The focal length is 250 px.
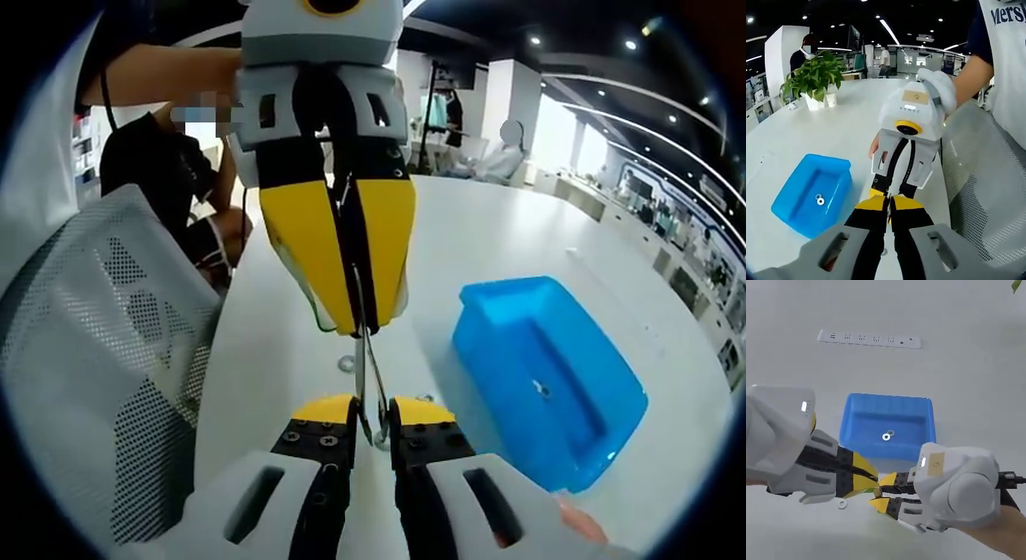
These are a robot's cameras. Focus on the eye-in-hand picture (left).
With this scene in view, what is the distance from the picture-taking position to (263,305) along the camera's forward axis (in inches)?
8.72

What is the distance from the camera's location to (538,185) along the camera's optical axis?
253.2 cm

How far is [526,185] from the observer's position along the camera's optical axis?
343.3cm

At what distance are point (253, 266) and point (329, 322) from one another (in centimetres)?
24.4

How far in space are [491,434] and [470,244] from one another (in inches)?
11.00

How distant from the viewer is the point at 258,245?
0.309 m

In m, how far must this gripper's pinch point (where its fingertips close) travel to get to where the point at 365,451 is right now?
0.042

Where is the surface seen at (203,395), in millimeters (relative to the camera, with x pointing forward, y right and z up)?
(138, -129, -82)

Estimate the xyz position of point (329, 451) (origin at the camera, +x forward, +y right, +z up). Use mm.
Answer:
(64, -14, -52)

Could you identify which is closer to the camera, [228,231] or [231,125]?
[231,125]

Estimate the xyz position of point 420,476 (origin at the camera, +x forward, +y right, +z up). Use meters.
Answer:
(0.051, 0.012, -0.051)

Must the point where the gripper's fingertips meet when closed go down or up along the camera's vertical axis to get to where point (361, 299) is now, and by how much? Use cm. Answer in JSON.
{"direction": "up", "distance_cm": 5.8}

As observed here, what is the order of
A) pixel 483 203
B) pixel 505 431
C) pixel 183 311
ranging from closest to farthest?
pixel 505 431 < pixel 183 311 < pixel 483 203

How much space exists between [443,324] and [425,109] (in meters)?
1.991

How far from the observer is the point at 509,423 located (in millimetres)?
127

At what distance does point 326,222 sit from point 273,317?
17.0cm

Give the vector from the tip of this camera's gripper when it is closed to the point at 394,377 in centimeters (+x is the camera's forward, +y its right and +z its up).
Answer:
(4.8, 1.0, -0.6)

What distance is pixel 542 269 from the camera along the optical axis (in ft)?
1.036

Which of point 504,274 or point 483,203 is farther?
point 483,203

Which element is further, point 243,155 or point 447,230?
point 447,230

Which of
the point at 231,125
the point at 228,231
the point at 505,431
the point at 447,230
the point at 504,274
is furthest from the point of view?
the point at 228,231

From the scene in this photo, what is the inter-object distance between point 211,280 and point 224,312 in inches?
24.32

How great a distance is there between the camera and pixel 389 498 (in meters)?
0.103

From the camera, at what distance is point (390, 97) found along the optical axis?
0.090 metres

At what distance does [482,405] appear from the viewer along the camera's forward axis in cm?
15.4

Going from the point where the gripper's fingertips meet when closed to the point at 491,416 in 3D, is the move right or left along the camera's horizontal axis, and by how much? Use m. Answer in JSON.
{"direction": "right", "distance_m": 0.079}

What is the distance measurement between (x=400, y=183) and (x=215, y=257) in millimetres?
809
